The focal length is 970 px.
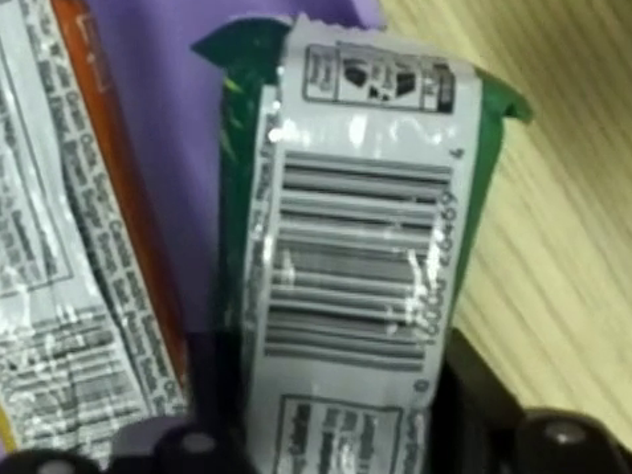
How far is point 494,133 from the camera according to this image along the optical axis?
0.501 feet

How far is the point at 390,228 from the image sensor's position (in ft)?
0.486

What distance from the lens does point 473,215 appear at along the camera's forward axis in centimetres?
15.4

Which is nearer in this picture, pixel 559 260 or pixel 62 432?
pixel 62 432

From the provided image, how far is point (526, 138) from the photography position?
0.675 ft

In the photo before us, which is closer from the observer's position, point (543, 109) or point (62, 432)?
point (62, 432)

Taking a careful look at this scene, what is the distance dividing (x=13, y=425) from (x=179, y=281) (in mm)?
47

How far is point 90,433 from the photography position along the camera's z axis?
0.179 meters

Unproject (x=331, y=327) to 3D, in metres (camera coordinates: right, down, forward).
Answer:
(0.002, 0.014, 0.152)

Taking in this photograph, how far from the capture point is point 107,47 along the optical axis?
19.2 cm

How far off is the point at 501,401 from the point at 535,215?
0.233 feet

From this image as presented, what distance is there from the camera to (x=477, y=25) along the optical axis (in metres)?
0.200

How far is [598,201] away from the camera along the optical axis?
210 millimetres

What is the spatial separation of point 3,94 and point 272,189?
0.178 feet

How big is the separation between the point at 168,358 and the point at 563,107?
0.093 m

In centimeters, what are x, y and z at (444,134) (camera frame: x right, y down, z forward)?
(1.8, -1.5, 14.6)

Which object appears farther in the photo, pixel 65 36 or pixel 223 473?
pixel 65 36
